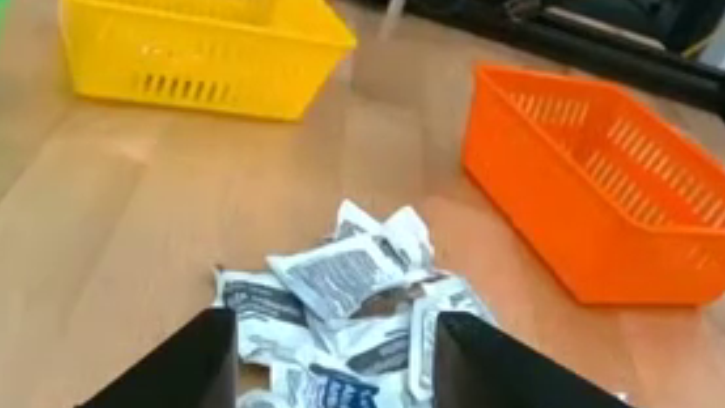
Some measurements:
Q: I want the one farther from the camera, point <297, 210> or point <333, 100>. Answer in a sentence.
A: Between point <297, 210> and point <333, 100>, the object deeper in the scene is point <333, 100>.
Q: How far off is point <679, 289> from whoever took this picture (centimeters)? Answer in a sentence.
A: The z-distance from the camera to point <679, 289> is 43.2 centimeters.
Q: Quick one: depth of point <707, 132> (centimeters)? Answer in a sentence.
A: The distance from the camera to point <707, 132> is 71.7 centimeters.
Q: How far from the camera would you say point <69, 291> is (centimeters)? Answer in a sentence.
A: The distance from the camera to point <69, 291> is 29.4 centimeters.
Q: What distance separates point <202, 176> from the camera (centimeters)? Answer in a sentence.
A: The depth at point <202, 176> is 39.2 centimeters.
